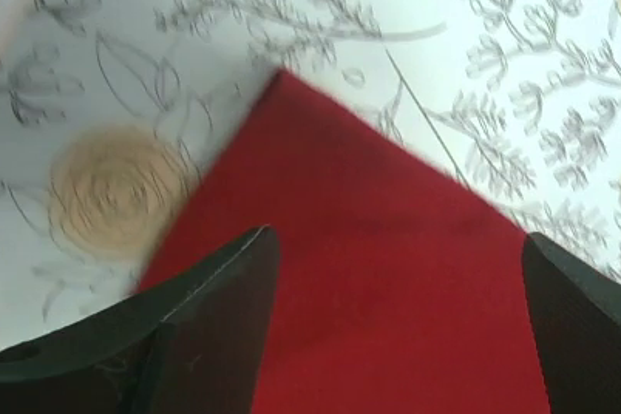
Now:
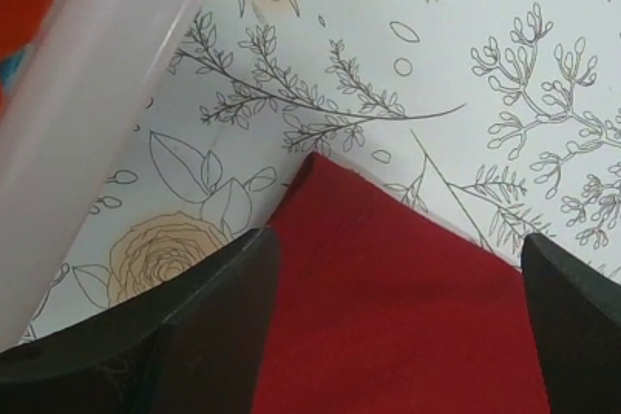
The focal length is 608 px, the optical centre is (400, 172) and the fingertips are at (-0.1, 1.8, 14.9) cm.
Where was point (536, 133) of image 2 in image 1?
[517, 62]
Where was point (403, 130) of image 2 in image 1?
[378, 49]
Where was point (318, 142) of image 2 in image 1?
[285, 58]
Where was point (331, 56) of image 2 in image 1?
out of view
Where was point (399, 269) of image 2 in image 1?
[371, 202]
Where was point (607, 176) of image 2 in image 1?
[588, 113]
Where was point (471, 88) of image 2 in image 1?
[451, 9]
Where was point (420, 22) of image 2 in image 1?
out of view
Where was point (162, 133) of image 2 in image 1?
[111, 38]
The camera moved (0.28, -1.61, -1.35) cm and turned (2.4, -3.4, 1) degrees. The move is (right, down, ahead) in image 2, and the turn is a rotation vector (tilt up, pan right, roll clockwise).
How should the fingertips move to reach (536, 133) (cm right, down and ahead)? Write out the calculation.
Same point in image 1: (517, 62)
Lens distortion: small
Corrected for the turn = (517, 62) rotated by (-2.4, 3.4, -1) degrees = (552, 85)
Parallax in y = 85 - 133 = -48 px
Pixels from centre = 85 - 172 = -87 px
Depth = (focal length * move down - pixels from centre * move ahead) / parallax = (608 * (-1.61) - (-87) * (-1.35)) / (-48) = (-978.88 - 117.45) / (-48) = -1096.33 / (-48) = 22.8 cm
Right of the camera = (x - centre x) * depth / focal length = (536 - 400) * 22.8 / 608 = 5.1 cm
Down from the camera = (y - centre y) * depth / focal length = (133 - 172) * 22.8 / 608 = -1.5 cm
From the fingertips = (right, down, depth) - fingertips = (5.1, -1.5, 22.8) - (-0.1, 1.8, 14.9) = (5.2, -3.3, 7.9) cm
Would the fingertips close on that exact spot? no
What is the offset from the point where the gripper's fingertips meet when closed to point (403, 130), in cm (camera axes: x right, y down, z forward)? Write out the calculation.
Same point in image 1: (378, 49)
Lens distortion: small
Corrected for the turn = (378, 49) rotated by (-2.4, 3.4, -1) degrees = (412, 75)
Parallax in y = 75 - 130 = -55 px
Pixels from centre = 75 - 172 = -97 px
Depth = (focal length * move down - pixels from centre * move ahead) / parallax = (608 * (-1.61) - (-97) * (-1.35)) / (-55) = (-978.88 - 130.95) / (-55) = -1109.83 / (-55) = 20.2 cm
Right of the camera = (x - centre x) * depth / focal length = (403 - 400) * 20.2 / 608 = 0.1 cm
Down from the camera = (y - centre y) * depth / focal length = (130 - 172) * 20.2 / 608 = -1.4 cm
From the fingertips = (right, down, depth) - fingertips = (0.1, -1.4, 20.2) - (-0.1, 1.8, 14.9) = (0.2, -3.2, 5.3) cm
Would the fingertips close on that exact spot? no
